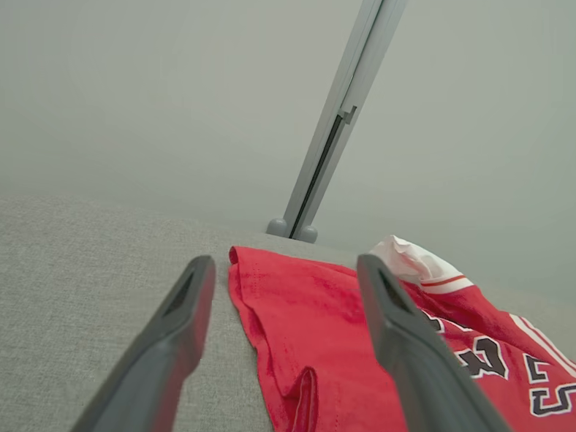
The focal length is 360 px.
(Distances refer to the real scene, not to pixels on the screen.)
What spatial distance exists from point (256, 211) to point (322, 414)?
59.0 centimetres

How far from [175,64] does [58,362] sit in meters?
0.53

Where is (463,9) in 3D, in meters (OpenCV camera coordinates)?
(0.304, -0.357, 0.626)

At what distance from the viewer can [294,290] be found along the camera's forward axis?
1.007 ft

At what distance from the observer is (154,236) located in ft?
1.14

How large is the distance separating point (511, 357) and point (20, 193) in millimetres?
487

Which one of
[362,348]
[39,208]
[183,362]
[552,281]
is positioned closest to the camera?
[183,362]

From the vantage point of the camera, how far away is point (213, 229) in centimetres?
40.6

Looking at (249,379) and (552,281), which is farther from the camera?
(552,281)

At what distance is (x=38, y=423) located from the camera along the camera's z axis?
16.6 centimetres

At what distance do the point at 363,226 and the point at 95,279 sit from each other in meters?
0.63

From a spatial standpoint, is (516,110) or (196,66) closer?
(196,66)

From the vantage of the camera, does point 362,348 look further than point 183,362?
Yes

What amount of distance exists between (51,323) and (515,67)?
82.2cm

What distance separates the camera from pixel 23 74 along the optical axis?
58.2cm

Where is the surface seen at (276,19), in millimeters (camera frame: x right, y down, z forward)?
(-18, -319, 598)

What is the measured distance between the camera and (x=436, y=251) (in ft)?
2.83

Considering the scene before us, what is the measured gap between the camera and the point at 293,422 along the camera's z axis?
0.20 meters

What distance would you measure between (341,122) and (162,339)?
2.190 feet

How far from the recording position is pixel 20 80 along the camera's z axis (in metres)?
0.58

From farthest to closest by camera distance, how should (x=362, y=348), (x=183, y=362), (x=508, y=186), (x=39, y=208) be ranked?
(x=508, y=186)
(x=39, y=208)
(x=362, y=348)
(x=183, y=362)

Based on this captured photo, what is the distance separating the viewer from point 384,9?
2.023 ft

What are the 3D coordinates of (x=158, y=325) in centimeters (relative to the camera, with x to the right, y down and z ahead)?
(-2.8, 2.4, 7.8)
